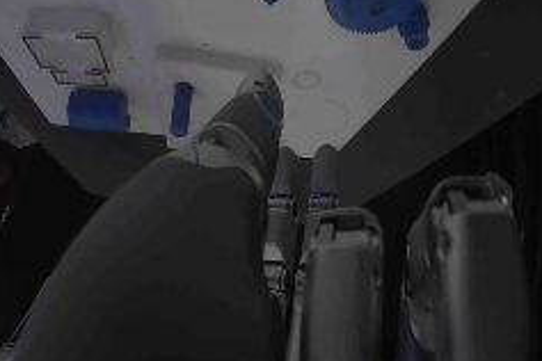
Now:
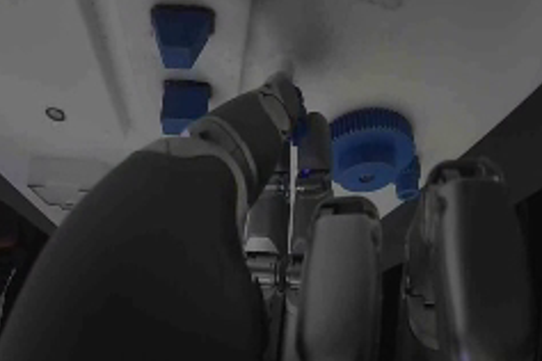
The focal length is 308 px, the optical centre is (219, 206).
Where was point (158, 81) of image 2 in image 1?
out of view
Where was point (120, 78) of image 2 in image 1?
out of view
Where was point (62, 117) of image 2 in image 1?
out of view
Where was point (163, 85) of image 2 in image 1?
out of view
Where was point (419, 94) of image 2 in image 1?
out of view
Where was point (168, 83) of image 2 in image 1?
out of view
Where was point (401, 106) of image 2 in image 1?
out of view
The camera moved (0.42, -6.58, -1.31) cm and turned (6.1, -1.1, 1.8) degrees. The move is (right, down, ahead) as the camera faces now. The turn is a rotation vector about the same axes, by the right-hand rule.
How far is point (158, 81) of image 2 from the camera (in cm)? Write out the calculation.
Match in image 1: out of view, so can't triangulate
Depth by eye ≈ 14.0 cm
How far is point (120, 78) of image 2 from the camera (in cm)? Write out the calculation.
Match in image 1: out of view, so can't triangulate
Depth by eye ≈ 15.2 cm
